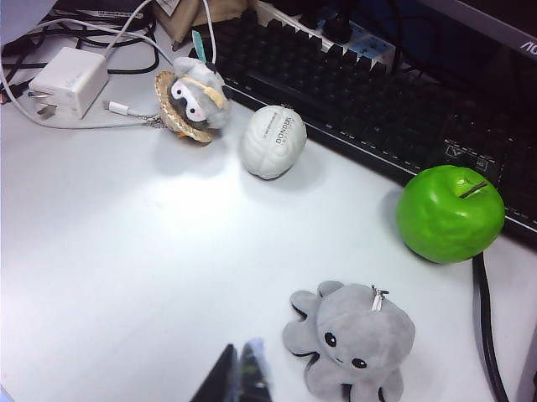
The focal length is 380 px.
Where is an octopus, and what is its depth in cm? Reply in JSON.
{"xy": [357, 343], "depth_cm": 22.5}
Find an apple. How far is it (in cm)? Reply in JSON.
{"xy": [450, 213], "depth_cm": 29.4}
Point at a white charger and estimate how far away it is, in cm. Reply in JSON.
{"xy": [70, 83], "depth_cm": 34.9}
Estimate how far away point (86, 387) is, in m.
0.226
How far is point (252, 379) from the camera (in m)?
0.081
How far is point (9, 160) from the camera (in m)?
0.323
